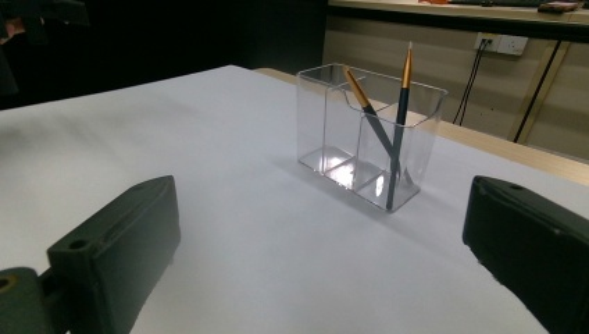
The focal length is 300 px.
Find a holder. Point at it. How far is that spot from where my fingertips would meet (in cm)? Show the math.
Where the fingertips would meet: pixel (317, 189), depth ≈ 11.2 cm
Holder: pixel (371, 135), depth ≈ 25.7 cm
Forward = object depth - fingertip depth = 25.7 - 11.2 = 14.5 cm
Right of the fingertips ≈ 5.8 cm
Down from the fingertips ≈ -3.5 cm
Total distance = √(forward² + right² + down²) = √(14.5² + 5.8² + (-3.5)²) = 16.0 cm
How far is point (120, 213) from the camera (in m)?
0.066
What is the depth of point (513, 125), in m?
1.281
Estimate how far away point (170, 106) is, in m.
0.494
